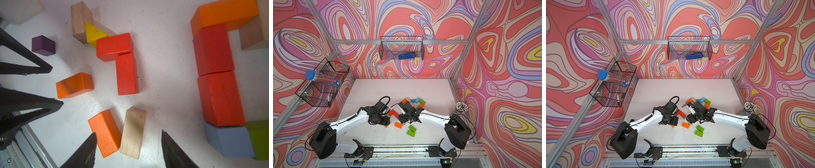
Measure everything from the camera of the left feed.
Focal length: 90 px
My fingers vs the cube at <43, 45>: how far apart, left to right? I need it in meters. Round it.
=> Left 0.19 meters
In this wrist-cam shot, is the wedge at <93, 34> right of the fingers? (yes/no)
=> No
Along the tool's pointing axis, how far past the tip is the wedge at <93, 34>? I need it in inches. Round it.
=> ~5 inches
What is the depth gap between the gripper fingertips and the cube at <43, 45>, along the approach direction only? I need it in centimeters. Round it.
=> ~15 centimeters
